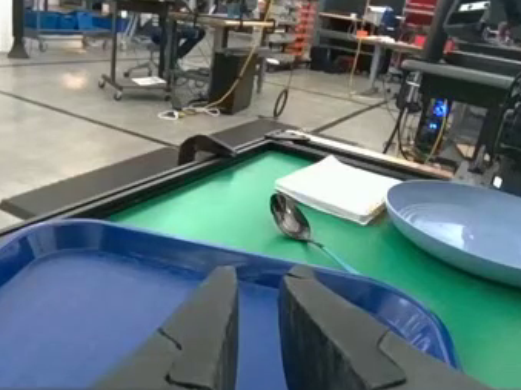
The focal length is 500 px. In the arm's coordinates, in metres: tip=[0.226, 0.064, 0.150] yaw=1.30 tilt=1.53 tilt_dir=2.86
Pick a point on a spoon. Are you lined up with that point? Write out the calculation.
Spoon: at (292, 228)
Where the gripper would land, going straight down: below the picture
Offset right in the picture ≈ 0.093 m
Offset up in the picture ≈ 0.381 m
Picture right, in the arm's axes = (cos(yaw), sin(yaw)) = (cos(1.30), sin(1.30)) = (0.267, 0.964)
Picture up, in the arm's axes = (-sin(yaw), cos(yaw)) = (-0.964, 0.267)
Move = offset right × picture right + offset up × picture up = 0.093 × (0.267, 0.964) + 0.381 × (-0.964, 0.267) = (-0.342, 0.191) m
Target = tip + move = (0.226, 0.064) + (-0.342, 0.191) = (-0.116, 0.255) m
Length of the move = √((-0.342)² + 0.191²) = 0.392 m
Lined up (within 0.02 m)? 0.392 ≥ 0.02, so no
